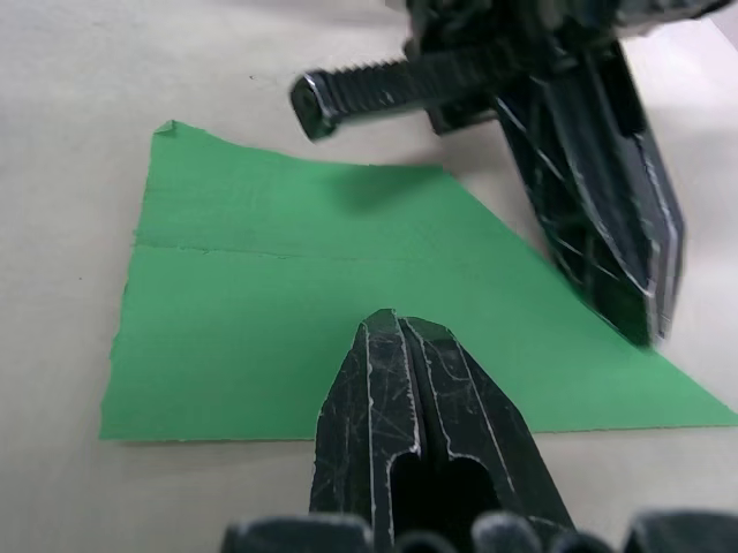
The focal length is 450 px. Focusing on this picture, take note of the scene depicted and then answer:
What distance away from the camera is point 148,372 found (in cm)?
9.2

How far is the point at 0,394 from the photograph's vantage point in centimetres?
8.4

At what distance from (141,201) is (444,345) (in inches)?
3.15

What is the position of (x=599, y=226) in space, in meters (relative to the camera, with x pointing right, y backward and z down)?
(0.054, -0.105, -0.011)

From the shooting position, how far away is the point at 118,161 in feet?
0.368

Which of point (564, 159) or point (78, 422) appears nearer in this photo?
point (78, 422)

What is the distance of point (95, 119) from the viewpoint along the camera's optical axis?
0.117 metres

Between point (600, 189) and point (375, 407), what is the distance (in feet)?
0.254

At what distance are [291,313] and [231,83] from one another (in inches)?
2.97

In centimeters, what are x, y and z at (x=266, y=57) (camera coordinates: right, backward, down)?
(-3.2, -14.2, -6.8)

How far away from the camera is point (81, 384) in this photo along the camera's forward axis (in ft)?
0.287

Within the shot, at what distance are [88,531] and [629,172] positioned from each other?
0.430ft

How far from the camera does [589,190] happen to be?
10.5cm

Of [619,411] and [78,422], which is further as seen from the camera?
[619,411]

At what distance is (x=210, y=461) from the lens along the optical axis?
0.086m

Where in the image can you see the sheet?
(290, 301)

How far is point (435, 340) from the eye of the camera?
0.084 metres
